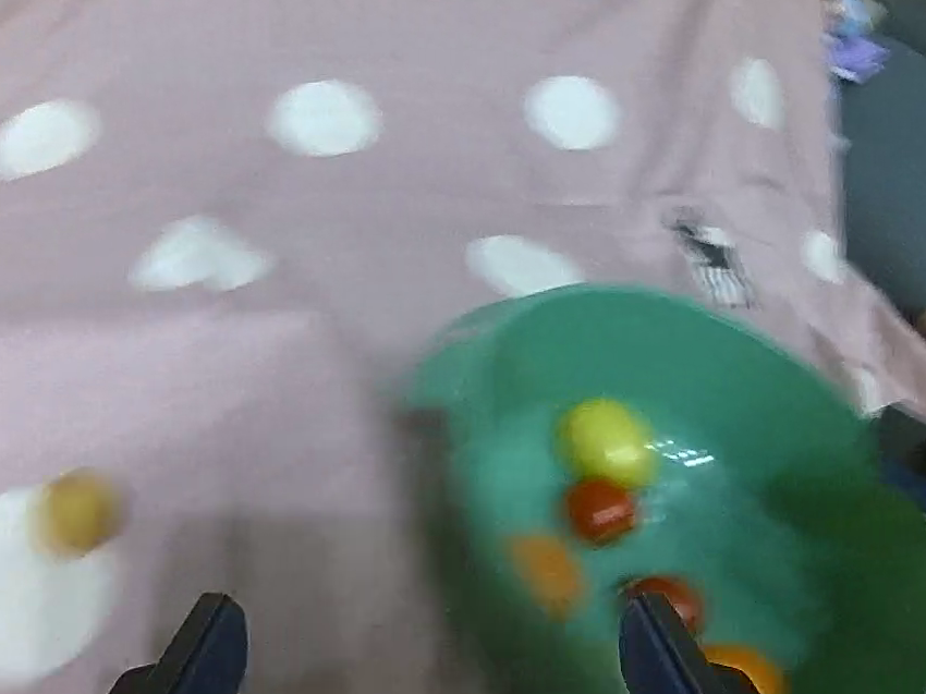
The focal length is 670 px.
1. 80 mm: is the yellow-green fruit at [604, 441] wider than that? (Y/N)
N
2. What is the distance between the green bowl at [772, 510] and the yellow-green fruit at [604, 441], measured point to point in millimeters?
Approximately 100 mm.
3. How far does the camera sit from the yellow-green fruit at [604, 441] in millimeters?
The depth is 280 mm.
